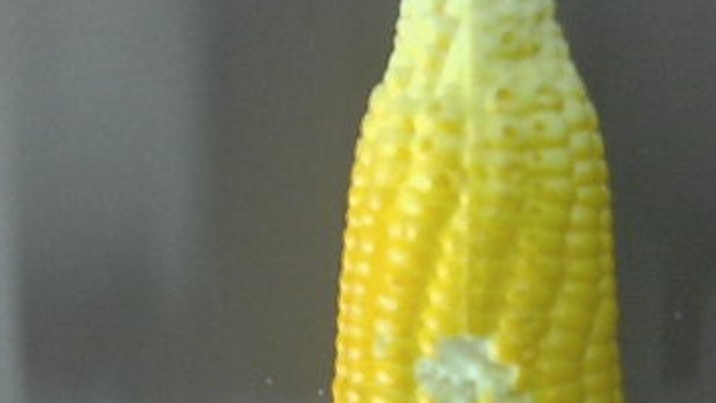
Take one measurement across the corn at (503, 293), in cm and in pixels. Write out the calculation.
Real size ≈ 4.3 cm
Opposite edges: (339, 293), (614, 293)
Apparent size = 614 − 339 = 275 px
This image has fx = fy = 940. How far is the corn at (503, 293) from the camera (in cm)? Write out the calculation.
Distance = focal length × real size / apparent size = 940 × 4.3 / 275 = 14.7 cm
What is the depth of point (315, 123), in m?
0.175
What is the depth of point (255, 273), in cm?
17.9
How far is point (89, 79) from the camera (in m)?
0.170
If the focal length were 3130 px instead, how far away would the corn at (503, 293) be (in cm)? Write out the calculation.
Distance = focal length × real size / apparent size = 3130 × 4.3 / 275 = 48.9 cm
